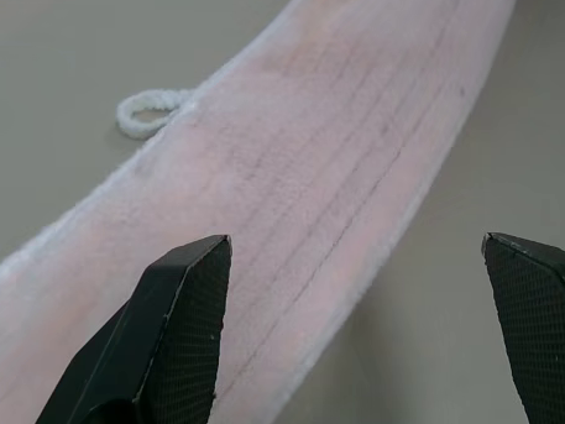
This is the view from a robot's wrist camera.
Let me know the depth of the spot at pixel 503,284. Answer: Close to 9.5 cm.
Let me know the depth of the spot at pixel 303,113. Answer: Close to 19.9 cm.
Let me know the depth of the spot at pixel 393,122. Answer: Close to 18.5 cm.
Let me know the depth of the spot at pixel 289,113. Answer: Close to 20.2 cm.
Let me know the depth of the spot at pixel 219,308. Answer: Close to 9.8 cm.
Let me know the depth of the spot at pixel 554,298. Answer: Close to 7.4 cm.
